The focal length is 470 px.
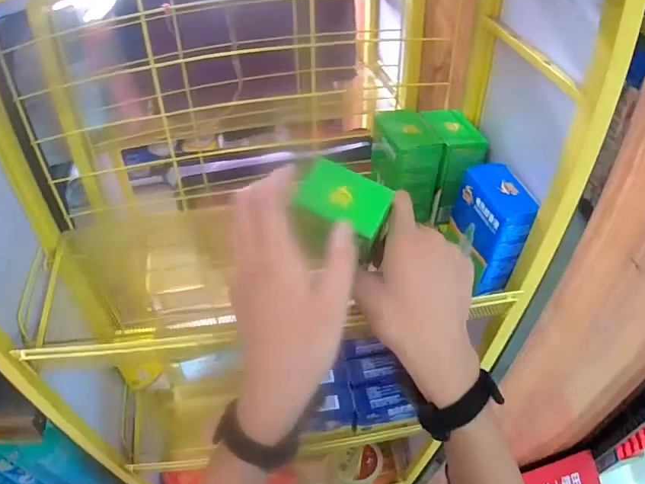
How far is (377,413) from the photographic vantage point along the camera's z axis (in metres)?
0.601

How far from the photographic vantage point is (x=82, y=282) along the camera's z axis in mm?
527

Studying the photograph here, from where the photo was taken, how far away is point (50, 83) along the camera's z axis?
494 millimetres

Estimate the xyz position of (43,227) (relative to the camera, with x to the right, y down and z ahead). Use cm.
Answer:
(-29.9, -1.7, 43.8)

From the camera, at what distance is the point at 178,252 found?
2.959 feet

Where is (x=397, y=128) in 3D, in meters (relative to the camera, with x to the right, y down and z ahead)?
(0.074, -0.110, 0.443)

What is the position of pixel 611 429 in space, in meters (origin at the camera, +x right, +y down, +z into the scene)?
(0.732, 0.458, 0.936)

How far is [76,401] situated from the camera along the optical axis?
1.574 feet

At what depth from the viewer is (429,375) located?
1.075 ft

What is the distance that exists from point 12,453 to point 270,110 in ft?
2.071

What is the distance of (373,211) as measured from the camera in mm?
353

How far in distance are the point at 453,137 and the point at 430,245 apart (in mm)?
133

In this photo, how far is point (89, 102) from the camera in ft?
1.819

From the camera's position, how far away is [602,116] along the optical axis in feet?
0.883
